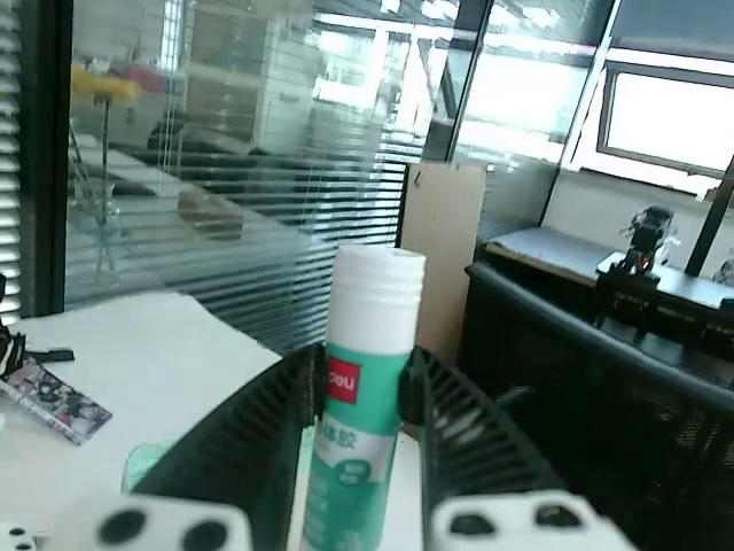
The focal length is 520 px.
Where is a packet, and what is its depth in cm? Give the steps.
Pixel: (56, 396)
Endpoints: (12, 373), (97, 431)
Size in the image = √((97 − 12)² + (431 − 373)²) = 103 px
Actual size ≈ 9.5 cm
Depth = focal length × actual size / size in the image = 520 × 9.5 / 103 = 48.0 cm
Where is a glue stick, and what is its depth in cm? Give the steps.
Pixel: (367, 378)
Endpoints: (325, 396), (397, 405)
Size in the image = √((397 − 325)² + (405 − 396)²) = 73 px
Actual size ≈ 1.8 cm
Depth = focal length × actual size / size in the image = 520 × 1.8 / 73 = 12.8 cm
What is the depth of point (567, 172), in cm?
183.5
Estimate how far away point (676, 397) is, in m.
0.471
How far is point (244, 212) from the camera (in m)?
0.900
